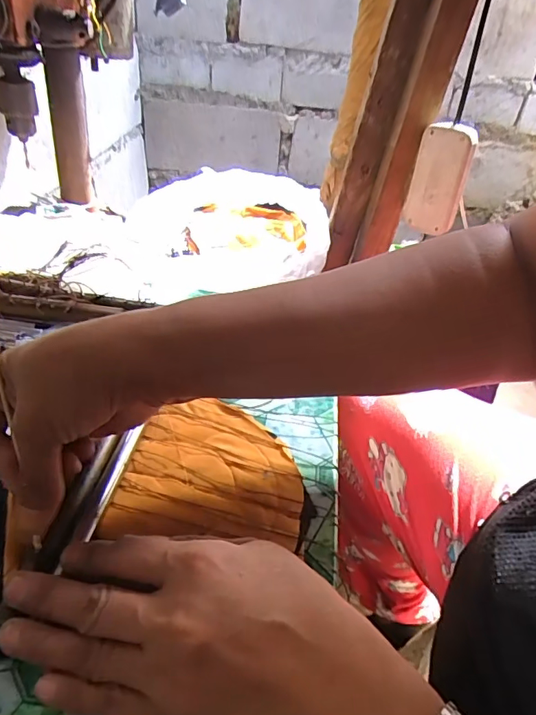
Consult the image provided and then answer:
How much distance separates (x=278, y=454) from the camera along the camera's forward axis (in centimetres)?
32.1

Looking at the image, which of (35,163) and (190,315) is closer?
(190,315)

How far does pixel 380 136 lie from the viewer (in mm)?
606

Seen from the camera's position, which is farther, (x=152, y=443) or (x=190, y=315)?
(x=152, y=443)

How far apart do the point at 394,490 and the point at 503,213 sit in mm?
1316

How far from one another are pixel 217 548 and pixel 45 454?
3.75 inches

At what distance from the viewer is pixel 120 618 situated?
0.660 ft

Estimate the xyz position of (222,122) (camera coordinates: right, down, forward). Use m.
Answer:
(-0.127, -0.664, 1.355)

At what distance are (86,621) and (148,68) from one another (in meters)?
1.338

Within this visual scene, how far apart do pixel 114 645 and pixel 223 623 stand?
5.1 centimetres

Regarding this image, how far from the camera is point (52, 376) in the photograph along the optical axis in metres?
0.222

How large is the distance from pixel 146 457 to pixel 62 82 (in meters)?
0.541

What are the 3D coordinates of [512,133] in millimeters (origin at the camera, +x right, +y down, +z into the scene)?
(712, -653, 1395)

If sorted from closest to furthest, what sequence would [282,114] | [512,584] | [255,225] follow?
[512,584] → [255,225] → [282,114]

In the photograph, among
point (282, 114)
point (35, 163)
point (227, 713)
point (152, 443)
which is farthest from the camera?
point (282, 114)

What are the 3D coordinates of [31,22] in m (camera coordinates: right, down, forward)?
(-0.239, -0.339, 0.484)

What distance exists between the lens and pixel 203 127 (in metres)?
1.354

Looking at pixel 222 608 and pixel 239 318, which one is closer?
pixel 222 608

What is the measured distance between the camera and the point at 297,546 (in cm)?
26.7

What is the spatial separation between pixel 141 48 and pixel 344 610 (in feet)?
4.448

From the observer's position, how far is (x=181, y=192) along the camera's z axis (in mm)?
706

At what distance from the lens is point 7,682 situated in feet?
0.705

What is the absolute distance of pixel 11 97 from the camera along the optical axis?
51.3 centimetres
